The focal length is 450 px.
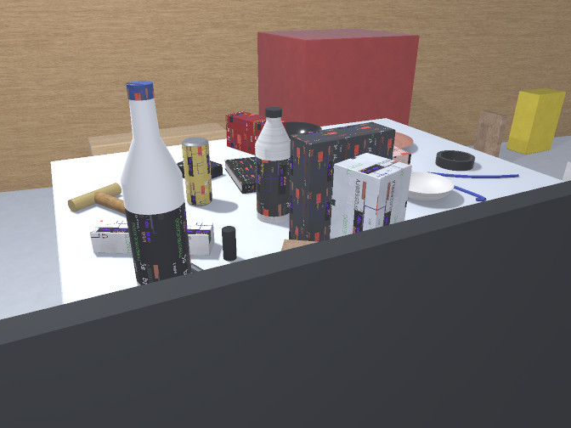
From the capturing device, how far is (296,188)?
2.326 ft

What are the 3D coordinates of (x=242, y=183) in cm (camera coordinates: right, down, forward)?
(-9.4, -6.6, 98.5)

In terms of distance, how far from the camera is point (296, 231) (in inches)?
29.10

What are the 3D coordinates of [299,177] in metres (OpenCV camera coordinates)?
(0.021, -0.057, 0.692)

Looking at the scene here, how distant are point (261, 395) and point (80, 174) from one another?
0.96 m

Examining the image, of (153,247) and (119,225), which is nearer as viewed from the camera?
(153,247)

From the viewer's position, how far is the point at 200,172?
0.90 metres

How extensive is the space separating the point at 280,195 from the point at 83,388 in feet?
2.06

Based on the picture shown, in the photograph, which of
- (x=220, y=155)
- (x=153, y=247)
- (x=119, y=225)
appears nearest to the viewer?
(x=153, y=247)

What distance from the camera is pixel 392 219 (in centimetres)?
62.7

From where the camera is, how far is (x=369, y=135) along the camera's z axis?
2.280 feet

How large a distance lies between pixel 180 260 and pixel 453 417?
0.37 m

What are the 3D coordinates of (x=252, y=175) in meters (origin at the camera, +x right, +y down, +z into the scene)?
(-0.075, -0.089, 1.032)

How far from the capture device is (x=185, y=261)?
2.005 ft

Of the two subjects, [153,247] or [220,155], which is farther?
[220,155]

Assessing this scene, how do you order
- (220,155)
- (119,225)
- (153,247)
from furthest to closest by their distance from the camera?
(220,155)
(119,225)
(153,247)

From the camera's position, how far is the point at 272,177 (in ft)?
2.70

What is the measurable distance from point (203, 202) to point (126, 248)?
214 mm

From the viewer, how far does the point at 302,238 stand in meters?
0.72

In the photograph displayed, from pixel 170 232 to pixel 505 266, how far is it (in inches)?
15.16

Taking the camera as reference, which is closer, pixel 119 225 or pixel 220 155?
pixel 119 225

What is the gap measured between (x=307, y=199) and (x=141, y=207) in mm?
250

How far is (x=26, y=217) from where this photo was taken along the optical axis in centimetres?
258.4
